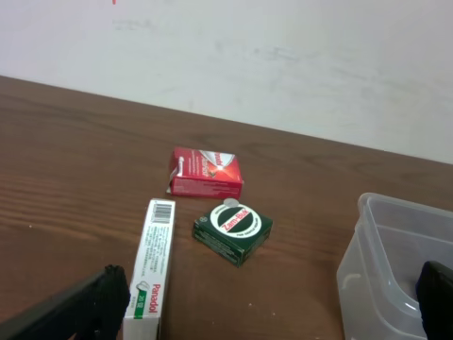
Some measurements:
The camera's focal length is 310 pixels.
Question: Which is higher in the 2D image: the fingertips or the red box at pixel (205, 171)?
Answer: the red box at pixel (205, 171)

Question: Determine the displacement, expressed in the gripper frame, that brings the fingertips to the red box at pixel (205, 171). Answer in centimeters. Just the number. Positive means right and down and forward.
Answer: [-7.6, 9.7, 27.5]

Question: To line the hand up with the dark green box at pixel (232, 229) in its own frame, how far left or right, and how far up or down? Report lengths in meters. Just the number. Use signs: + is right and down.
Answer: [-0.034, 0.123]

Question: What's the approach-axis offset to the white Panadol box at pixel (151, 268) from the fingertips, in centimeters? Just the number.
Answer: 10.0

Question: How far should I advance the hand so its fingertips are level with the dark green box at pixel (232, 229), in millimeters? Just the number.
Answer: 189

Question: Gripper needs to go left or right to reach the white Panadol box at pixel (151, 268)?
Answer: left

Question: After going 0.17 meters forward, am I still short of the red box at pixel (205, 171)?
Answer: yes

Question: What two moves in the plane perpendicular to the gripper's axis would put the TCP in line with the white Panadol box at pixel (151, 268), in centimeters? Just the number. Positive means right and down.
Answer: [-8.4, 9.2]

